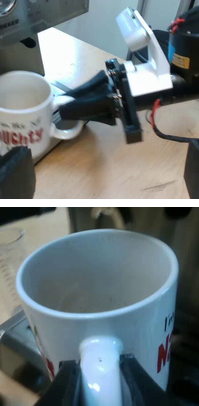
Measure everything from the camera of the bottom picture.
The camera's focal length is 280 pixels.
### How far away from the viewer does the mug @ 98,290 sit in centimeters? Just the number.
20.2

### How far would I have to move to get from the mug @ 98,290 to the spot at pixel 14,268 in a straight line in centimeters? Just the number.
18.2

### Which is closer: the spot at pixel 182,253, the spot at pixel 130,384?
spot at pixel 130,384

